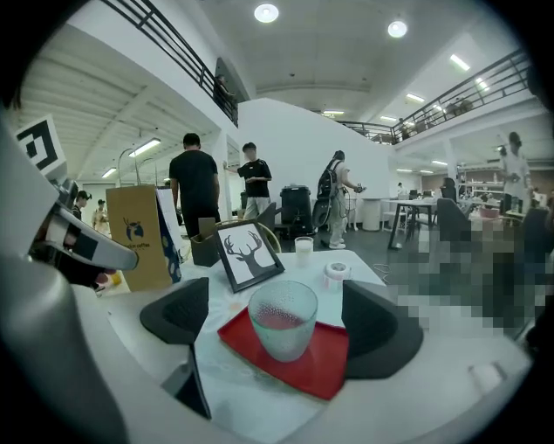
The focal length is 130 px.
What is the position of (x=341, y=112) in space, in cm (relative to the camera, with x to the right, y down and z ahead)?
(253.1, -424.8, 394.0)

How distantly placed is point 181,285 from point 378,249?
88.40 inches

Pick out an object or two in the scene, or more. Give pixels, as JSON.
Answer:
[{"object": "clear dimpled glass cup", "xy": [283, 320]}, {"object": "small red tray", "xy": [311, 371]}]

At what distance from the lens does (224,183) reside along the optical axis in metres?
2.426

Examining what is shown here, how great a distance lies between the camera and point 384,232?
2225 mm

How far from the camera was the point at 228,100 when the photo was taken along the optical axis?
2516 millimetres

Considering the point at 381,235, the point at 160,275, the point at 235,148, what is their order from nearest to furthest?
the point at 160,275, the point at 381,235, the point at 235,148

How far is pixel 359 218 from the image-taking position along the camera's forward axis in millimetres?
2637

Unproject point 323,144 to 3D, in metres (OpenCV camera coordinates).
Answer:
(1.026, -1.702, 2.581)

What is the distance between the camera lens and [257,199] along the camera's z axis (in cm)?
201.2

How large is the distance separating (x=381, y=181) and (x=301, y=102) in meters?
4.150

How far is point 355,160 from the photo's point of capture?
2545mm

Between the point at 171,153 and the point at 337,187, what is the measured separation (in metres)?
4.267

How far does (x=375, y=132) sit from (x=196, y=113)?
5314 mm

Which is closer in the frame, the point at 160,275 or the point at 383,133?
the point at 160,275

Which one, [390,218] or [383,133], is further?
[383,133]

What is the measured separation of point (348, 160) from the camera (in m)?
2.561

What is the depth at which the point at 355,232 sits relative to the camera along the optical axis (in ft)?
7.949
